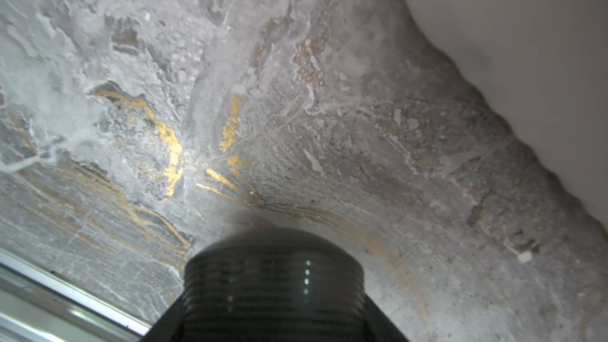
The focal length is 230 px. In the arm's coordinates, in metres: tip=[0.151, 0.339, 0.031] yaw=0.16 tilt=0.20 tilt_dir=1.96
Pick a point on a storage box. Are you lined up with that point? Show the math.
Storage box: at (526, 58)
Spot straight below the gripper: (278, 262)
Offset right in the picture ≈ 0.094 m
Offset up in the picture ≈ 0.090 m
Picture right, in the arm's axes = (cos(yaw), sin(yaw)) = (cos(0.16), sin(0.16)) = (0.987, 0.159)
Picture up, in the arm's axes = (-sin(yaw), cos(yaw)) = (-0.159, 0.987)
Move = offset right × picture right + offset up × picture up = 0.094 × (0.987, 0.159) + 0.090 × (-0.159, 0.987) = (0.078, 0.104) m
Goal = tip + move = (0.151, 0.339) + (0.078, 0.104) = (0.229, 0.443) m
Length of the move = √(0.078² + 0.104²) = 0.130 m
Lined up (within 0.02 m)? 0.130 ≥ 0.02, so no
